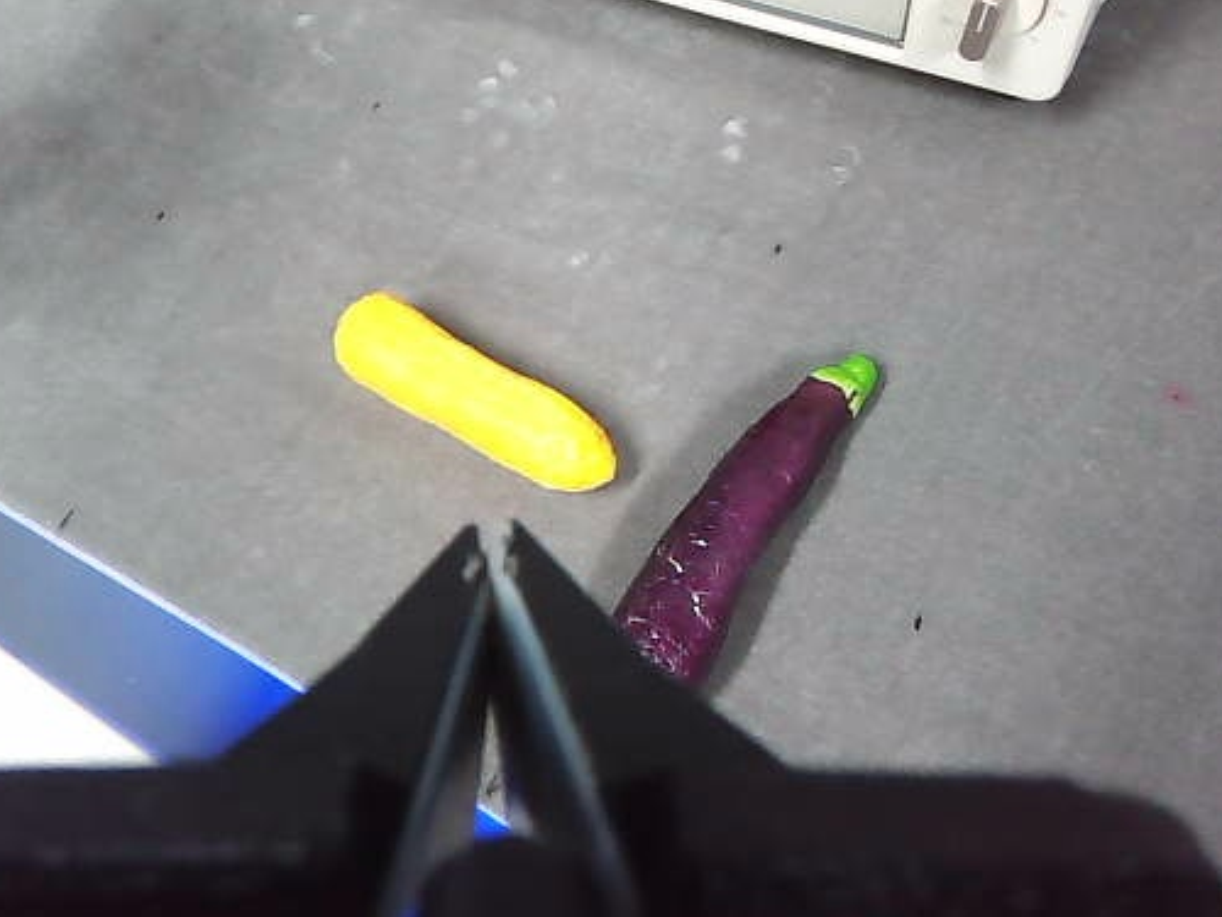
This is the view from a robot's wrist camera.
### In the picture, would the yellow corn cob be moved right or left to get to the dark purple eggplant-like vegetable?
right

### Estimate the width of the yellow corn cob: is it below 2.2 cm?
no

